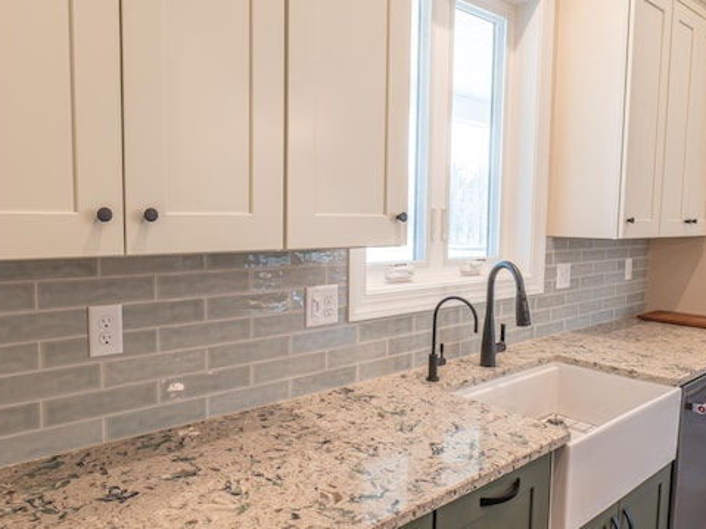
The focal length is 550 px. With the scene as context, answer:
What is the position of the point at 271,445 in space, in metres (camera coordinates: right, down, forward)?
(-0.19, 0.43, 1.29)

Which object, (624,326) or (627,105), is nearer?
(627,105)

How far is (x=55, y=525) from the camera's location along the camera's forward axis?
0.93m

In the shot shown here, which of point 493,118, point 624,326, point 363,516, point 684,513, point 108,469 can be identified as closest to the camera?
point 363,516

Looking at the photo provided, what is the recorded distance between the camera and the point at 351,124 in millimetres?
1271

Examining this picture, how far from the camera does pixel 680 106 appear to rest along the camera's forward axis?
8.76ft

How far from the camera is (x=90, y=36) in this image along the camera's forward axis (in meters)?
0.87

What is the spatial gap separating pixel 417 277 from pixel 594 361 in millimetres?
748

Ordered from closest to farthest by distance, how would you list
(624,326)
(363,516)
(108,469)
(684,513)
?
(363,516)
(108,469)
(684,513)
(624,326)

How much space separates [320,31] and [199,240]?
0.54 metres

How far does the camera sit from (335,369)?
1.72 metres

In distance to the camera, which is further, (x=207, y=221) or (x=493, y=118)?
(x=493, y=118)

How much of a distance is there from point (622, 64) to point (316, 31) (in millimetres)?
1674

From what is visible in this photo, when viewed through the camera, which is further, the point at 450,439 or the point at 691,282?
the point at 691,282

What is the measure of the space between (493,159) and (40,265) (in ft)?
6.21

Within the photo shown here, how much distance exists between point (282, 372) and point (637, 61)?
1.97 metres

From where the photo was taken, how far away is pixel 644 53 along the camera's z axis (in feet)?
7.82

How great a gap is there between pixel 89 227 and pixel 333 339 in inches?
37.5

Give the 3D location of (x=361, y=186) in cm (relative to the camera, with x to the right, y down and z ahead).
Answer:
(2, -18, 130)

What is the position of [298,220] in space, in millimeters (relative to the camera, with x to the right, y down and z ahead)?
(-117, -94, 1174)

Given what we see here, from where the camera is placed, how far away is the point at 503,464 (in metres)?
1.22

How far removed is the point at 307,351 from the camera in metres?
1.65

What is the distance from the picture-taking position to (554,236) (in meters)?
2.54
